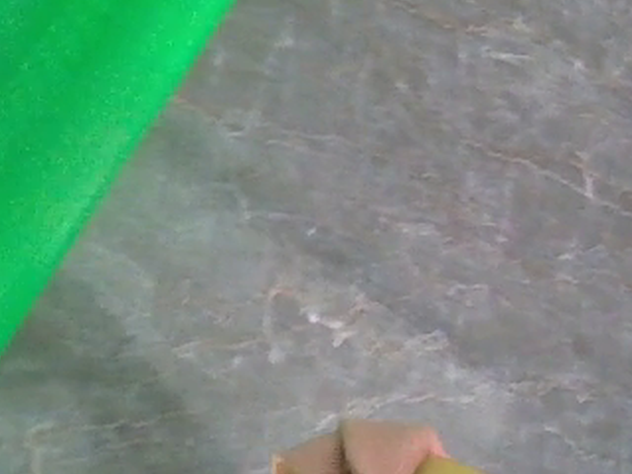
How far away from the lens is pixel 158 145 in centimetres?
26.6

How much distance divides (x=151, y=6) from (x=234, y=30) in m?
0.128

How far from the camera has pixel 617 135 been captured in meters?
0.349

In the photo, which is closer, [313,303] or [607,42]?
[313,303]

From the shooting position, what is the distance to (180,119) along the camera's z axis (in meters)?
0.268

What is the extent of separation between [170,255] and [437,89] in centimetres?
12.5

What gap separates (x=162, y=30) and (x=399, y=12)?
172 mm

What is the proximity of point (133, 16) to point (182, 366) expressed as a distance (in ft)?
0.483

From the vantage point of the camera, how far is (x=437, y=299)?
31.1cm

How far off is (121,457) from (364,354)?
3.68 inches

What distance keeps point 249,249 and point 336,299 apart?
3.9 cm

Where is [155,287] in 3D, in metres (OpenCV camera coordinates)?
(-0.053, 0.017, 0.266)

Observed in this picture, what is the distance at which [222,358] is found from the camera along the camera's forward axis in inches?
10.86

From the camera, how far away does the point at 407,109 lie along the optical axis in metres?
0.304

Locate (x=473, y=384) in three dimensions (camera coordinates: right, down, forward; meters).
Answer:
(0.065, 0.061, 0.318)

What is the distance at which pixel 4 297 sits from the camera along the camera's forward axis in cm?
14.2

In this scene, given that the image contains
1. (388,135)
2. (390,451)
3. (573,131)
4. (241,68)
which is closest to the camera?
(390,451)

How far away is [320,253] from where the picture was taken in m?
0.290

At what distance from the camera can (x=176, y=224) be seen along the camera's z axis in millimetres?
269

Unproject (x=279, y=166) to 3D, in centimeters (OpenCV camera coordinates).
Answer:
(-1.3, -2.5, 28.3)

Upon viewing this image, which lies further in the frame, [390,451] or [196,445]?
[196,445]

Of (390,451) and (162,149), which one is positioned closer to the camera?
(390,451)

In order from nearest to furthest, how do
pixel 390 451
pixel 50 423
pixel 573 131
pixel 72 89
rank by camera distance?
pixel 390 451
pixel 72 89
pixel 50 423
pixel 573 131
